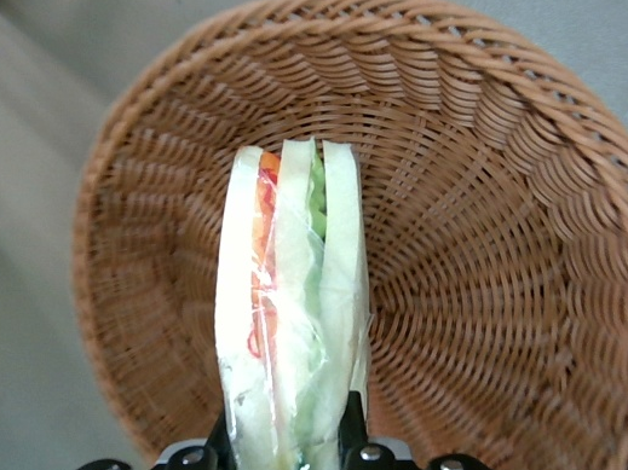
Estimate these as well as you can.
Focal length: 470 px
the point at (330, 93) z-depth	23.8 cm
farther from viewpoint the point at (535, 230) vs the point at (264, 172)	the point at (535, 230)
camera range to the point at (493, 410)	24.5 cm
